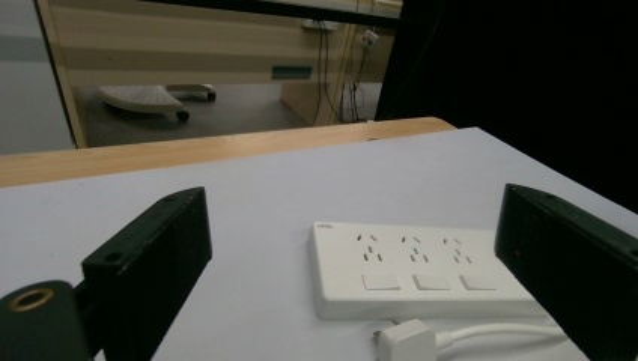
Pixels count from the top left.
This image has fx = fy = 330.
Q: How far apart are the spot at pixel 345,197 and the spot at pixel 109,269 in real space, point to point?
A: Best guess: 34cm.
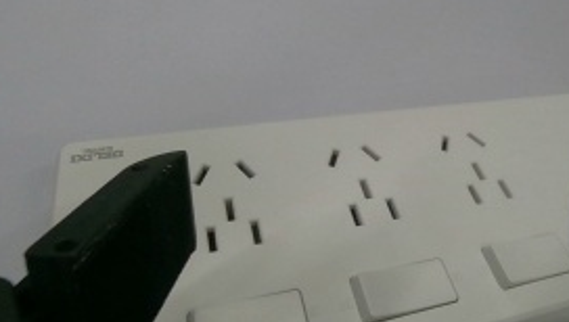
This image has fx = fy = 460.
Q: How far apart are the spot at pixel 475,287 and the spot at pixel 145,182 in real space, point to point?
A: Best guess: 10cm.
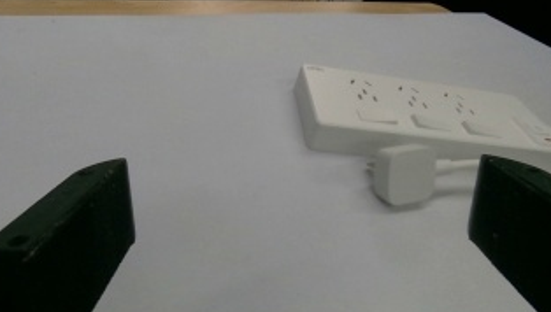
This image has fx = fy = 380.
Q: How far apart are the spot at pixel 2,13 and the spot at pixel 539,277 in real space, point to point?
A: Best guess: 49cm.
